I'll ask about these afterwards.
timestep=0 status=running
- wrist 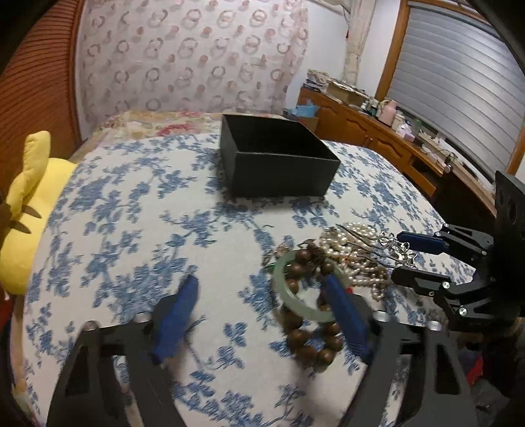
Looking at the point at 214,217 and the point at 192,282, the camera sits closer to the point at 192,282.
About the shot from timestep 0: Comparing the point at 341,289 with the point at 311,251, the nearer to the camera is the point at 341,289.
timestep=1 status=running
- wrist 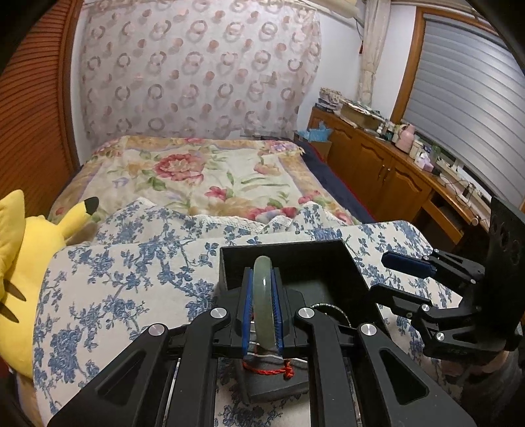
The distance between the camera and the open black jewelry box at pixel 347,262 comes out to 7.5 in.
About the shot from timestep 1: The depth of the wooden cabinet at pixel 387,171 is 48.3 in.
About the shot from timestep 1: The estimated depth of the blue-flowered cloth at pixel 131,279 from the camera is 7.2 in.
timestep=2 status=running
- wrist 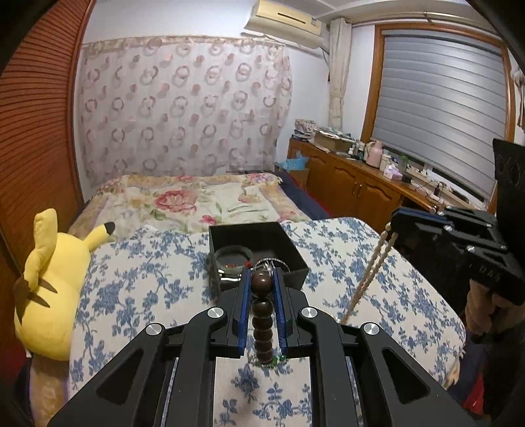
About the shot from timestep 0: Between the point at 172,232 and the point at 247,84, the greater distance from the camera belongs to the point at 247,84.
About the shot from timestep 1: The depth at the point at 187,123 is 64.6 in.
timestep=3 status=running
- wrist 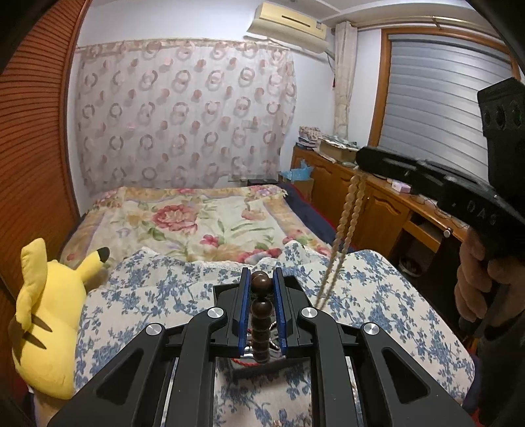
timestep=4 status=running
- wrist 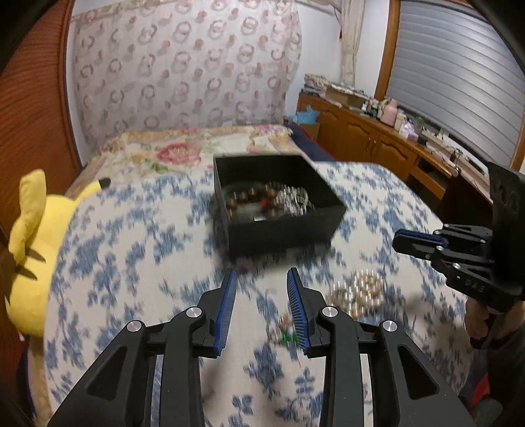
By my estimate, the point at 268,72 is 64.4 in from the camera.
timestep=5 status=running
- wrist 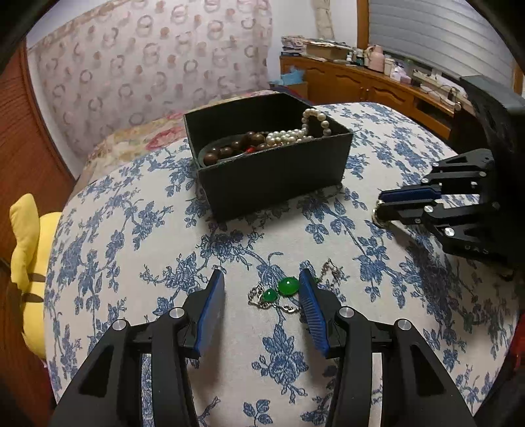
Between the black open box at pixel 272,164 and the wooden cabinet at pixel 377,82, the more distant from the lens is the wooden cabinet.
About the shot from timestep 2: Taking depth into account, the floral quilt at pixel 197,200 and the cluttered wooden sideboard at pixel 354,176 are 48.8 in apart.
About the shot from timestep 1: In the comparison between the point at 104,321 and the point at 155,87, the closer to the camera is the point at 104,321.
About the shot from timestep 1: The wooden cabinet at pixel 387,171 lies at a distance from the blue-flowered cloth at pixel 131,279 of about 60.9 in.
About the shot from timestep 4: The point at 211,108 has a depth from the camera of 69.0 in.
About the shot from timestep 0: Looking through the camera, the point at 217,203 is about 8.4 in away.
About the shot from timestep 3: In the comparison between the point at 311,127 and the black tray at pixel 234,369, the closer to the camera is the black tray at pixel 234,369.
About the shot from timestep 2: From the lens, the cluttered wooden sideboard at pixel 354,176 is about 60.1 in away.
